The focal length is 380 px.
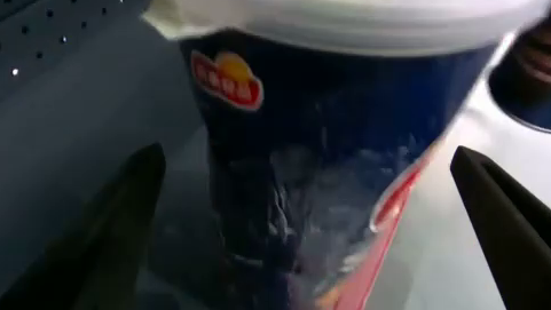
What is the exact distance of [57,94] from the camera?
331 mm

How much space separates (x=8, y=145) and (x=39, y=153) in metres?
0.027

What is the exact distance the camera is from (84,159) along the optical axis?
11.41 inches

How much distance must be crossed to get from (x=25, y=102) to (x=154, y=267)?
7.77 inches

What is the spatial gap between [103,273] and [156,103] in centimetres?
26.0

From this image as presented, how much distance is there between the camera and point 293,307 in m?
0.160

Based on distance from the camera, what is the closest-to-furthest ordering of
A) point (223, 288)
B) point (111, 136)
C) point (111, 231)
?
point (111, 231) < point (223, 288) < point (111, 136)

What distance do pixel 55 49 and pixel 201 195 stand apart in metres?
0.204

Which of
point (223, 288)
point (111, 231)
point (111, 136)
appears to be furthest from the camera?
point (111, 136)

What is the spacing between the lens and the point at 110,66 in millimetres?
356

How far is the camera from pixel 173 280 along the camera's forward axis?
23.2 centimetres

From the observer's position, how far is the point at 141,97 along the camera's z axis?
0.331 m

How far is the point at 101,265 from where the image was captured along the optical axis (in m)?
0.085

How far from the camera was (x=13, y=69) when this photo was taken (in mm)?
318

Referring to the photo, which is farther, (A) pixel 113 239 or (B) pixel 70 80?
(B) pixel 70 80

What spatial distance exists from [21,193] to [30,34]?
13.9cm

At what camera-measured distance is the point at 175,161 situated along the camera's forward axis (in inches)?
11.35

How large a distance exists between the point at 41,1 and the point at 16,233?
0.192 m

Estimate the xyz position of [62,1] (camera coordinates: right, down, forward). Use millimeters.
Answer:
(-184, -132, 336)

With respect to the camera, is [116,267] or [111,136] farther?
[111,136]

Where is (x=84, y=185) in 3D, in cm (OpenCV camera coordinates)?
(-13.9, 2.3, 27.5)

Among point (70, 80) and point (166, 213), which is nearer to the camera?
point (166, 213)

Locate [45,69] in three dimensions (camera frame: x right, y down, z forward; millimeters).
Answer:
(-205, -76, 343)
